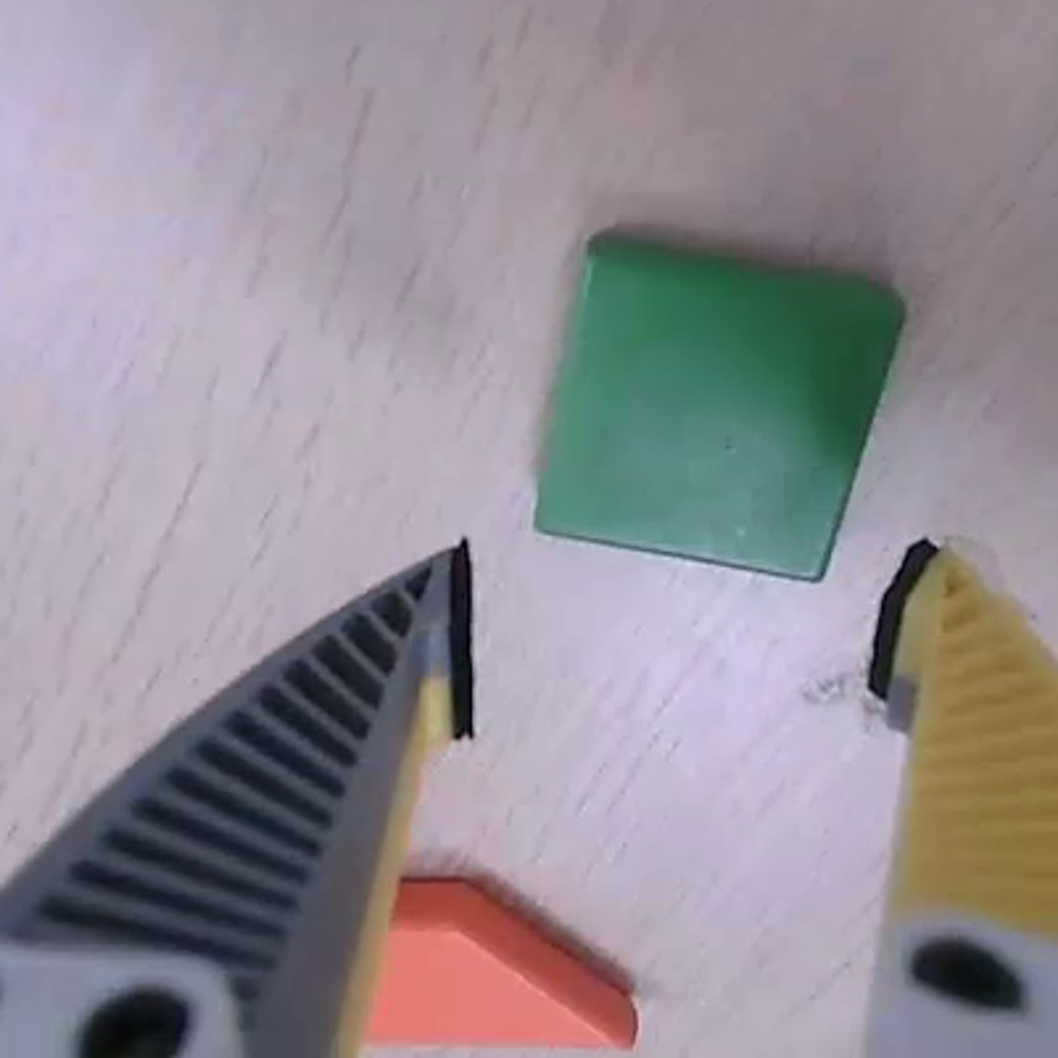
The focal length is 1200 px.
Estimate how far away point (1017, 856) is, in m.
0.087
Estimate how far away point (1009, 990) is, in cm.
7.5
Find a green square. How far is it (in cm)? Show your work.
Location: (718, 383)
Edge pixels: (556, 380), (866, 434)
Size in pixels = sqrt((866 - 556)^2 + (434 - 380)^2) = 315 px
Actual size: about 3.6 cm
Distance from the camera = focal length * actual size / size in pixels = 1200 * 3.6 / 315 = 13.7 cm
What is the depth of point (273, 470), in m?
0.147
